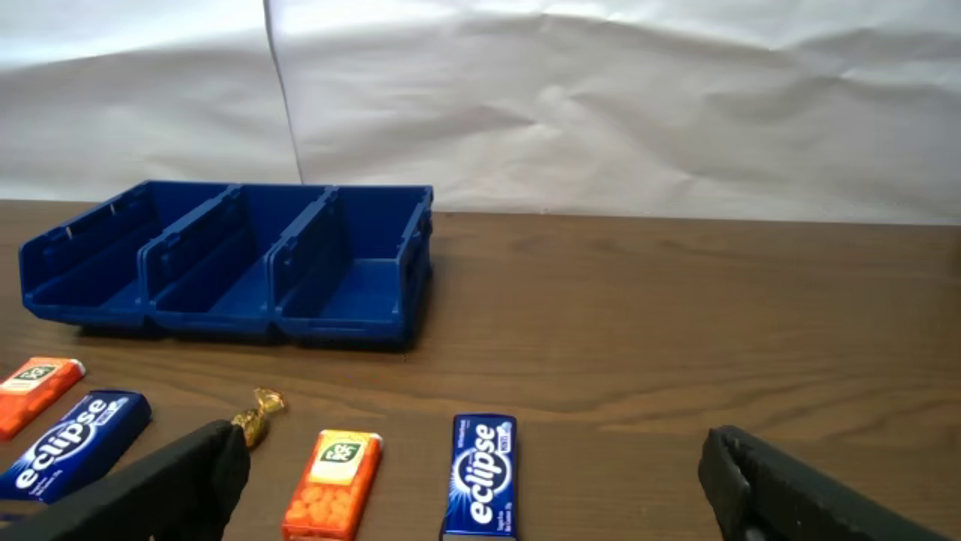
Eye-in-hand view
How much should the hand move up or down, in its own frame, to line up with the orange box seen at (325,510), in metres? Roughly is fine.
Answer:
Down by 0.15m.
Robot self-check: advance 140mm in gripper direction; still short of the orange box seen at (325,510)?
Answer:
No.
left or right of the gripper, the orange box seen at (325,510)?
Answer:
Left.
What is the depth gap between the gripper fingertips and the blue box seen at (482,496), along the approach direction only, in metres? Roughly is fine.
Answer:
Around 0.09m.
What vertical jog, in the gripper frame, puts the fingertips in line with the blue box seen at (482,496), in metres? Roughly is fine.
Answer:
Down by 0.14m.
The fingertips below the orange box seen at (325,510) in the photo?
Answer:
No.
